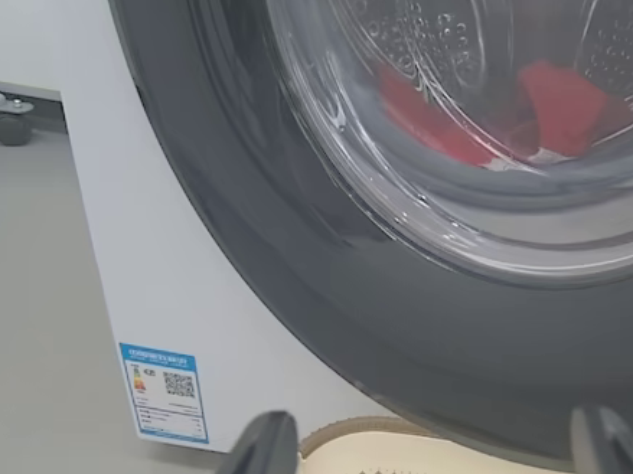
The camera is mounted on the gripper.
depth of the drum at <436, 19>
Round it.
47 cm
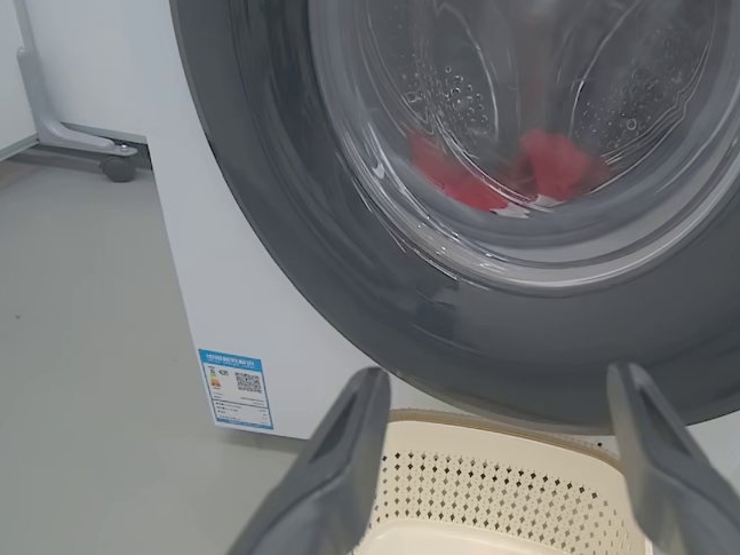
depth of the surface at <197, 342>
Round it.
57 cm
